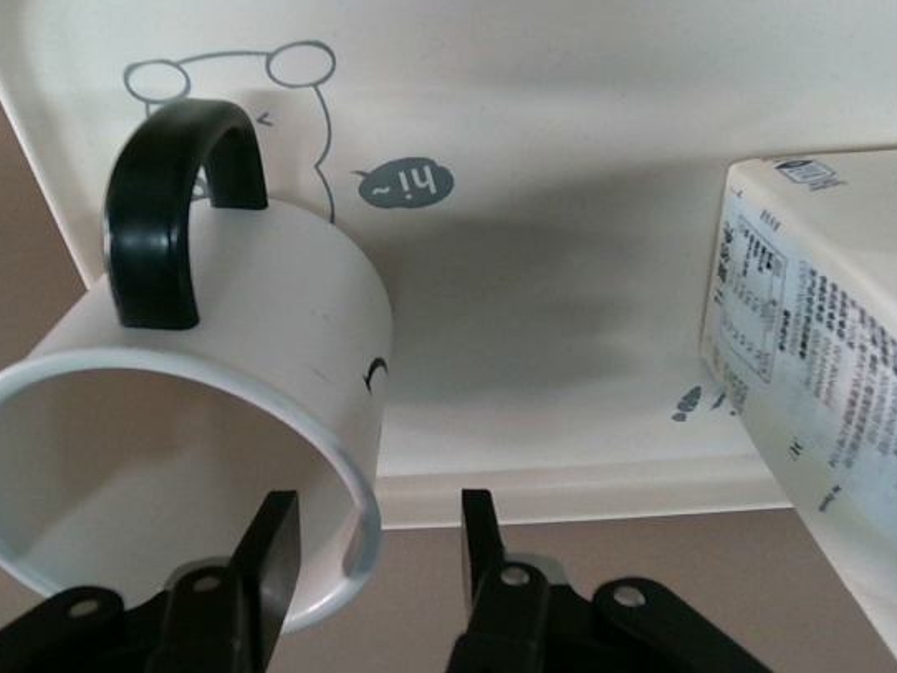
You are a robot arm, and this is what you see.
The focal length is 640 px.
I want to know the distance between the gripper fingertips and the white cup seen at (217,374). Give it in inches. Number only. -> 2.7
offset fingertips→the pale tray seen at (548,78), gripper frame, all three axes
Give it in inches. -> 1.8 to the right, 4.6 up and 0.8 forward
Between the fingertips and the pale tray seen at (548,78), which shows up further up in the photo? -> the pale tray seen at (548,78)
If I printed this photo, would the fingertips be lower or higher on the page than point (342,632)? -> higher
